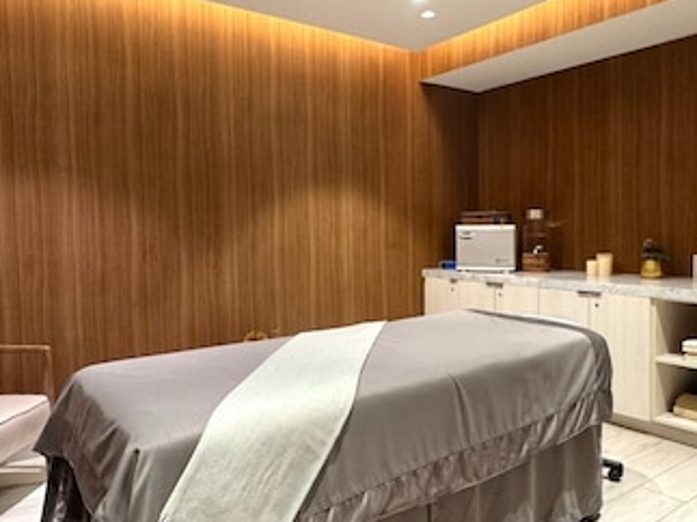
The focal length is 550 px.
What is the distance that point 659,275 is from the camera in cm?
343

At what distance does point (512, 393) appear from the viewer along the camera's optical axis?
72.4 inches

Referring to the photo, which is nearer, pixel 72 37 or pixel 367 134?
pixel 72 37

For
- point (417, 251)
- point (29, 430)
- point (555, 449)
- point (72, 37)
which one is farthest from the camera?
point (417, 251)

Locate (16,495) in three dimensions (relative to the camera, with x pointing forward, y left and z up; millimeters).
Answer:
(2683, 1586, -1119)

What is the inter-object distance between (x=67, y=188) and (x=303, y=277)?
1.58m

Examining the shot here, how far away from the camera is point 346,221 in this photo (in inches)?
161

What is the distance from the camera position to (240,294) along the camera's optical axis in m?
3.64

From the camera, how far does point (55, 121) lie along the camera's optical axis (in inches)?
117

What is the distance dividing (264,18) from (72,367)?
8.13ft

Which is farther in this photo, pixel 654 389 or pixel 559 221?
pixel 559 221

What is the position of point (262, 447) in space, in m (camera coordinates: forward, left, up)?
(1.35, 0.21, -0.46)

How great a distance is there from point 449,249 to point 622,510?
266 cm

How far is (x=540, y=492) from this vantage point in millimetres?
2100

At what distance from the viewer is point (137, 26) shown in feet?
10.4

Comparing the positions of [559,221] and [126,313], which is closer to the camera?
[126,313]

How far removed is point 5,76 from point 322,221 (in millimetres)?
2043

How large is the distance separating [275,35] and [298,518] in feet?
10.5

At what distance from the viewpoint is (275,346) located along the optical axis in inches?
80.9

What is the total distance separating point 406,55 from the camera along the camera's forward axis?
4.37 m

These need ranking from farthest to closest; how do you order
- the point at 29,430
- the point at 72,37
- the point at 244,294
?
the point at 244,294 → the point at 72,37 → the point at 29,430

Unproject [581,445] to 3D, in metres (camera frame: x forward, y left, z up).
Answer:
(2.23, -0.96, -0.76)

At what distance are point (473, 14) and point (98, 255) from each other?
2654 mm
